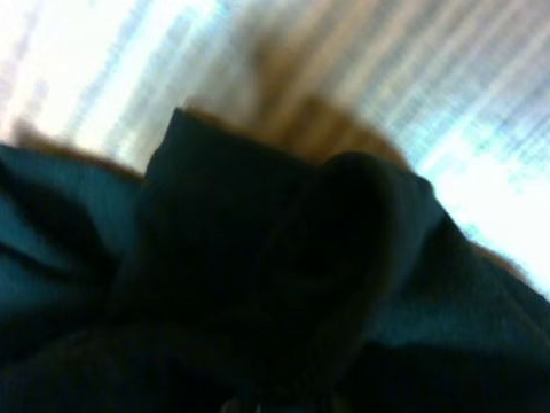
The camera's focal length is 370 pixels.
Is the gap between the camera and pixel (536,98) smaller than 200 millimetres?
Yes

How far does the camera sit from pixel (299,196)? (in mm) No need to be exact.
83 millimetres

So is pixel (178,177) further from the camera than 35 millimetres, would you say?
Yes

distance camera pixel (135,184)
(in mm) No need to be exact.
89 millimetres

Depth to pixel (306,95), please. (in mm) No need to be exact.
80 millimetres

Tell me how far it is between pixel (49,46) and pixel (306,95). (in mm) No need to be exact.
55 millimetres

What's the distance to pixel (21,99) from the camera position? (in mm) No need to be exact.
84 millimetres

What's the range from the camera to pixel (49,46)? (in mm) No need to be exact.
79 millimetres

